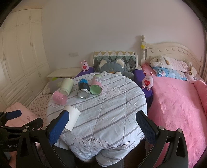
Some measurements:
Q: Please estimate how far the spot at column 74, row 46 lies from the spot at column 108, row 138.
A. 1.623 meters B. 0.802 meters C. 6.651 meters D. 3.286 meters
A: A.
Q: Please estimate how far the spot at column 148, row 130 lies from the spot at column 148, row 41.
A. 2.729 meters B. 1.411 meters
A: B.
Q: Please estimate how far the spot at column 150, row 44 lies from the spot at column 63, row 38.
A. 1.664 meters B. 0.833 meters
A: A.
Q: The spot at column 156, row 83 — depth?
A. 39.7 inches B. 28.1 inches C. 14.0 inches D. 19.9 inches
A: B.
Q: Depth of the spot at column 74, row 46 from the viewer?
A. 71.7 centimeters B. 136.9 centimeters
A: B.
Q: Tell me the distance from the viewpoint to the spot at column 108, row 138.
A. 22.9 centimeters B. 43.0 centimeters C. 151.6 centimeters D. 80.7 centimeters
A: A.
